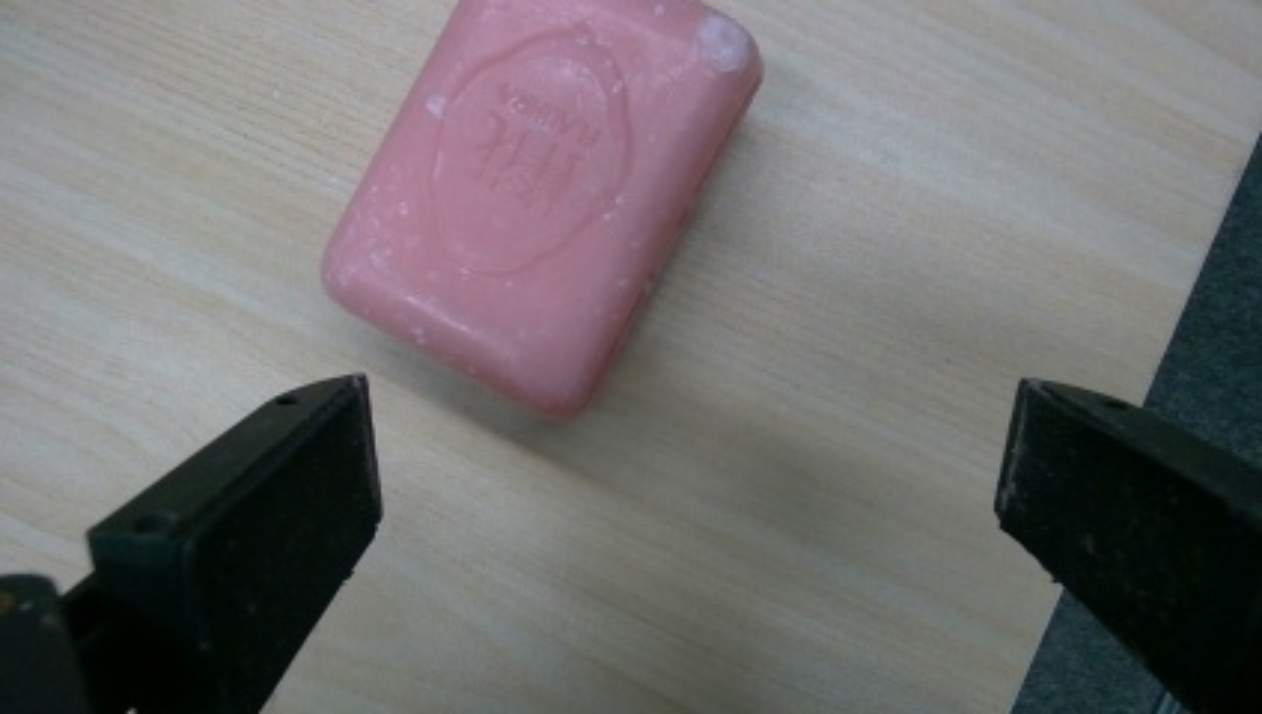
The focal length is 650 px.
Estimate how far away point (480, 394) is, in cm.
13.7
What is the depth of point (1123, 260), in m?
0.132
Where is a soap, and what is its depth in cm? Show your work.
Location: (543, 185)
Edge pixels: (409, 94), (679, 240)
Apparent size = √((679 - 409)² + (240 - 94)²) = 307 px
Physical size ≈ 5.2 cm
Depth = focal length × physical size / apparent size = 650 × 5.2 / 307 = 11.0 cm
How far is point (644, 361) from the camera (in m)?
0.136
